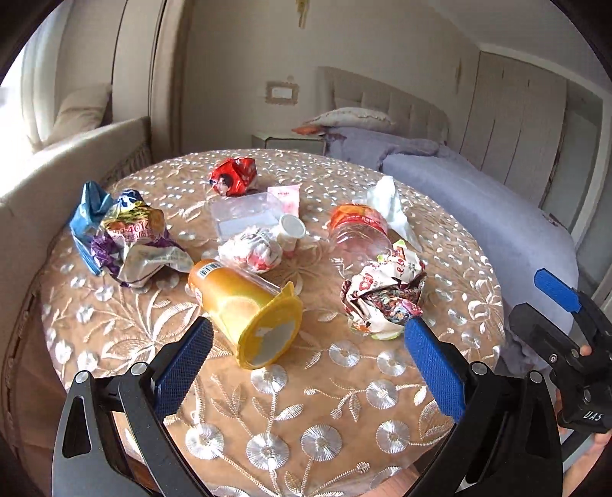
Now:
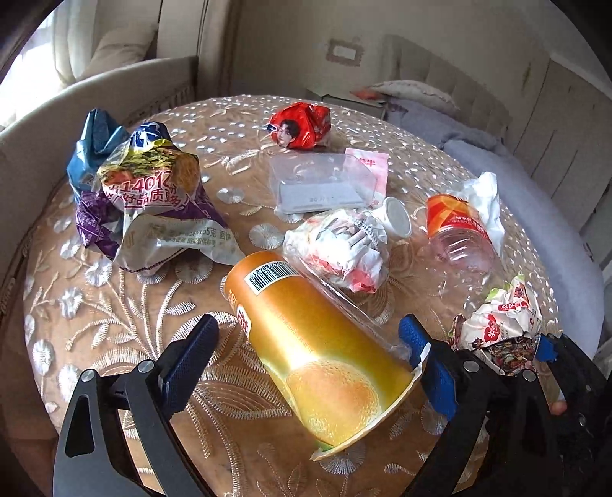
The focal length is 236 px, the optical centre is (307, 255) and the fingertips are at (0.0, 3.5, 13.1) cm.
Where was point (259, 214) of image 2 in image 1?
[207, 244]
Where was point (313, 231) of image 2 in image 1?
[231, 243]
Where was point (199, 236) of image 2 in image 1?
[169, 256]
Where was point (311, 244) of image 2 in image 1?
[231, 249]
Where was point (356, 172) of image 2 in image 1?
[275, 204]
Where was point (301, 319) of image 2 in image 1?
[225, 283]
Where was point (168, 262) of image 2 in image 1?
[151, 277]
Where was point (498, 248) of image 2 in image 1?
[404, 233]
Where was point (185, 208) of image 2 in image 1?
[159, 241]
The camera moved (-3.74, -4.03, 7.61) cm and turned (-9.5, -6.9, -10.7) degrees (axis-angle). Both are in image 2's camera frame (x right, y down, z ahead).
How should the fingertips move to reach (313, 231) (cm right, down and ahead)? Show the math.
In image 1: (231, 243)
Lens distortion: too large to triangulate
Estimated depth ≈ 11.6 cm
Right of the camera = (x − centre x) × depth ÷ focal length = (313 − 307) × 11.6 ÷ 236 = 0.3 cm
Down from the camera = (y − centre y) × depth ÷ focal length = (231 − 255) × 11.6 ÷ 236 = -1.2 cm
From the fingertips = (right, down, depth) − fingertips = (0.3, -1.2, 11.6) − (0.0, 3.5, 13.1) = (0.3, -4.7, -1.5) cm
Between the fingers? no
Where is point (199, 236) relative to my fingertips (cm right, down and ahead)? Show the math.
In image 1: (169, 256)
Lens distortion: too large to triangulate
Estimated depth ≈ 11.3 cm
Right of the camera ≈ -5.6 cm
Down from the camera ≈ -1.0 cm
From the fingertips = (right, down, depth) − fingertips = (-5.6, -1.0, 11.3) − (0.0, 3.5, 13.1) = (-5.6, -4.5, -1.8) cm
Between the fingers? no
